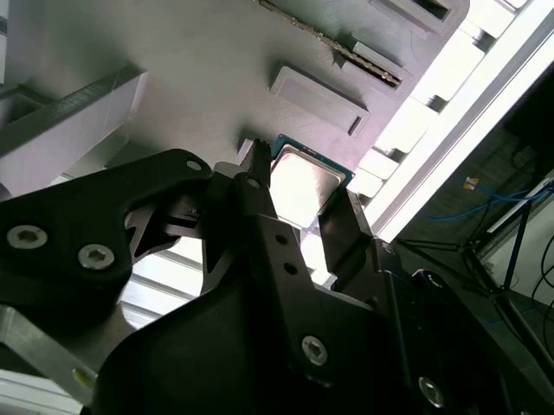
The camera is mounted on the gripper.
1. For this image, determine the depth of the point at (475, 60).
The point at (475, 60) sits about 197 mm away.
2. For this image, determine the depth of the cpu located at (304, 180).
The cpu located at (304, 180) sits about 155 mm away.
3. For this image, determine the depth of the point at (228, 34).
The point at (228, 34) sits about 187 mm away.
